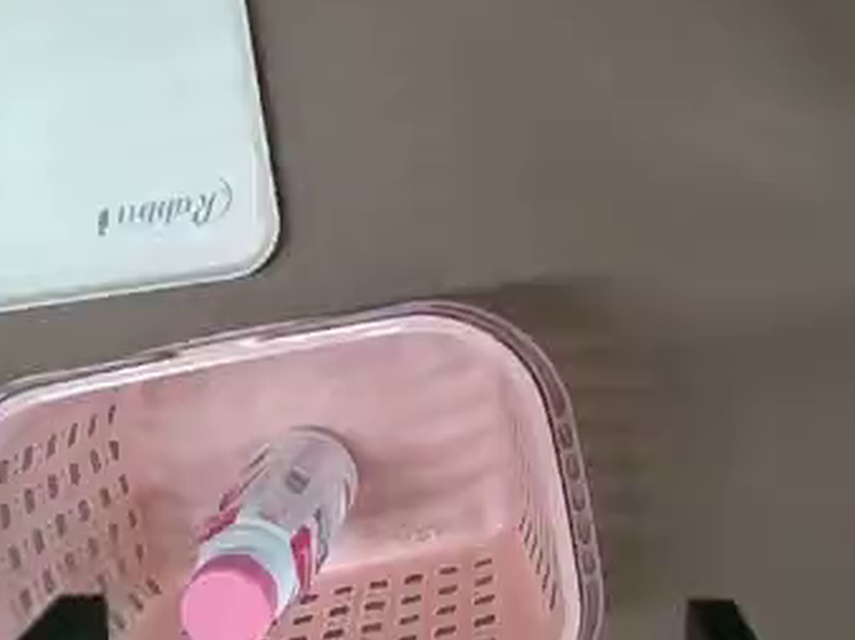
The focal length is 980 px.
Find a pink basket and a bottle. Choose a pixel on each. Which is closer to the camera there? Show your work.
Pink basket: at (455, 611), depth ≈ 54.5 cm
Bottle: at (263, 545), depth ≈ 44.3 cm
Depths: 44.3 < 54.5
Closer to the camera: bottle
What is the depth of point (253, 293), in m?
0.609
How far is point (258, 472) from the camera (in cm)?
52.4
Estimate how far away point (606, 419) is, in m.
0.612
